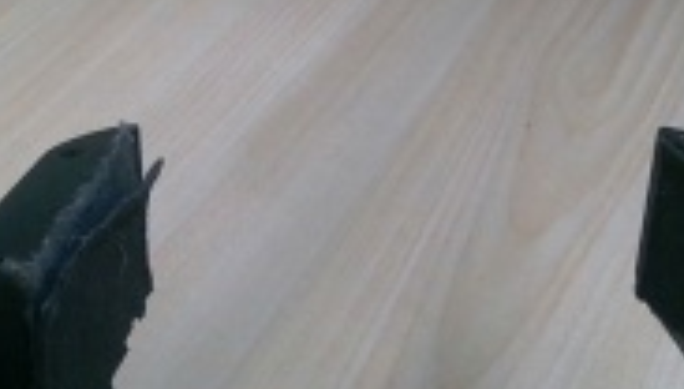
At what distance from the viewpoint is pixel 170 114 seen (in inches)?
8.01

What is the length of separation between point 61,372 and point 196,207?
114 mm

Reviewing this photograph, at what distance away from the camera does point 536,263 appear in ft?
0.61

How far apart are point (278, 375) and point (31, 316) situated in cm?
10.1

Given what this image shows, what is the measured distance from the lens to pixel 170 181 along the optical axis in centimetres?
19.1

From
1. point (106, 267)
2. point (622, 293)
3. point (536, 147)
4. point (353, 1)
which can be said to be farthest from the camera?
point (353, 1)

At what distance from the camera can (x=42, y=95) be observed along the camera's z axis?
8.03 inches

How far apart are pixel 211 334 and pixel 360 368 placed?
3.1 cm

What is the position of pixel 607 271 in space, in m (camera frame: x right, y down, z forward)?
(0.059, 0.017, 0.185)

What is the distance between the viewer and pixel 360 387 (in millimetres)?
165

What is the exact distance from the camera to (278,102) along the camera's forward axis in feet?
0.68

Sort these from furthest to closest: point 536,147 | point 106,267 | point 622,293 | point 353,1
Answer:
point 353,1 > point 536,147 > point 622,293 > point 106,267

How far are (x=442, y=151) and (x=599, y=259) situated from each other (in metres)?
0.04

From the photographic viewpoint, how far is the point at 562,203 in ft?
0.64

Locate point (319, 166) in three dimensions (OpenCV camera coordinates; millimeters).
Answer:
(-5, -7, 197)

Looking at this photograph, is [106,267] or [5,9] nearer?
[106,267]

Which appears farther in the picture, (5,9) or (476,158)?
(5,9)

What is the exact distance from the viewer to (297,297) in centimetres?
17.6

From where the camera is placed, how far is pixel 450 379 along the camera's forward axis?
16.7 cm

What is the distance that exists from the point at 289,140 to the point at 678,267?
0.12 metres

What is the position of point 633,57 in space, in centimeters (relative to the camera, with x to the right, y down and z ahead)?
(8.2, -3.8, 22.7)

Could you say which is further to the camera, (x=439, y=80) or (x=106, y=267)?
(x=439, y=80)
